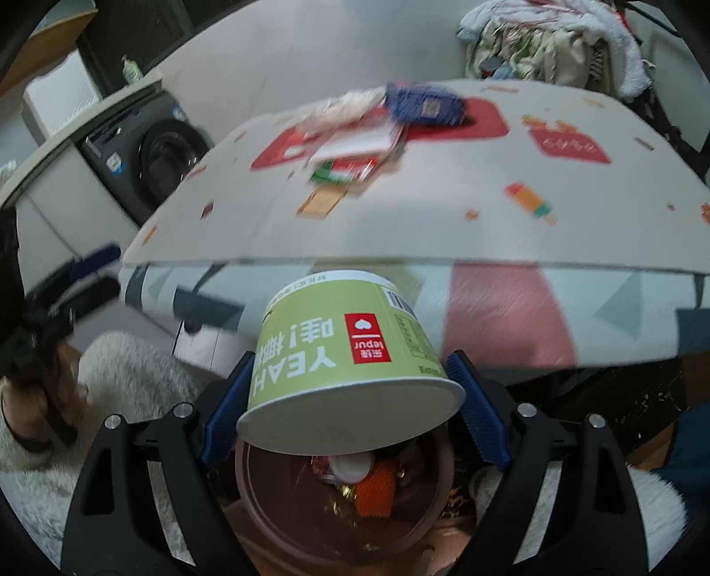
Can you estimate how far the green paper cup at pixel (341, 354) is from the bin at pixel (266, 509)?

350 millimetres.

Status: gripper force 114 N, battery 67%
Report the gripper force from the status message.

The gripper force is 114 N.

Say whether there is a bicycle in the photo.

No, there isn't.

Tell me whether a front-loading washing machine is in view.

Yes, on the left.

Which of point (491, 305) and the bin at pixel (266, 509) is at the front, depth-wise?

Point (491, 305).

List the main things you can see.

Paper cup, gripper, table, waste bin, washing machine, pile of clothes, packets.

